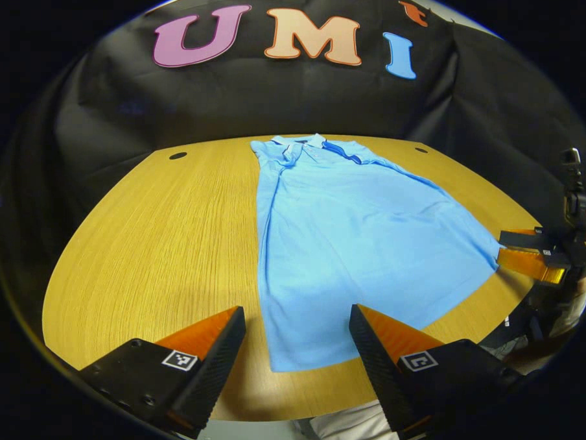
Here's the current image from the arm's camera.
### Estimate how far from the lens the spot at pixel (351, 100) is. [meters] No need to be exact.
I'd say 0.60 m.

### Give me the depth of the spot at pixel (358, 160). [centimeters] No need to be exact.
The camera is 45 cm from the spot at pixel (358, 160).

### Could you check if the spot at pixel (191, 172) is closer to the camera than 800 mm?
yes

